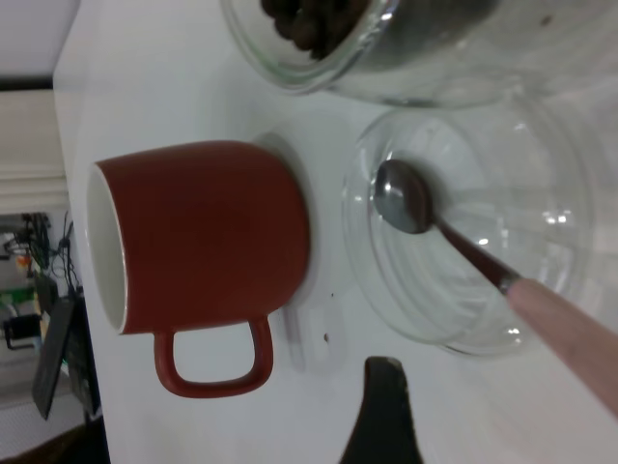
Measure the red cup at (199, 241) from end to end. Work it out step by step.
Real span ≈ 12.2 cm
Endpoints: (185, 145), (222, 396)
Apparent span = √((222 - 185)² + (396 - 145)²) = 254 px
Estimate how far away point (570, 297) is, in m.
0.168
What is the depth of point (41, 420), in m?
2.467
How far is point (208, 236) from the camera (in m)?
0.252
